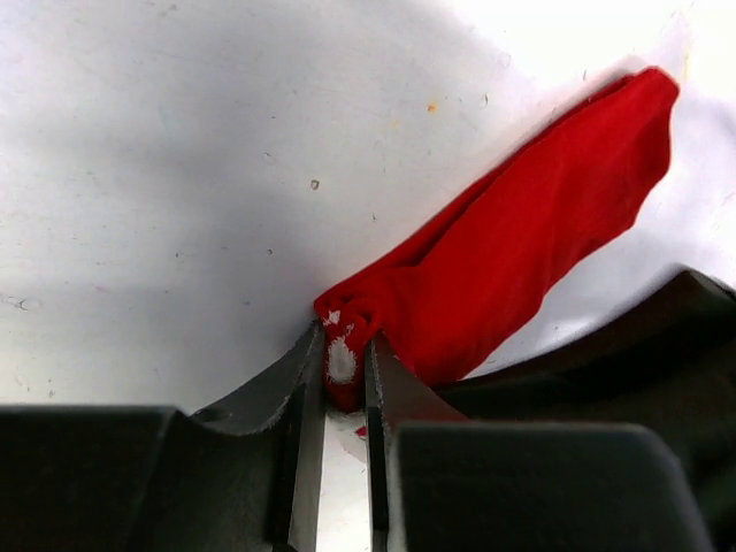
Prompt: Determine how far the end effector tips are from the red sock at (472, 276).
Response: 5.0 cm.

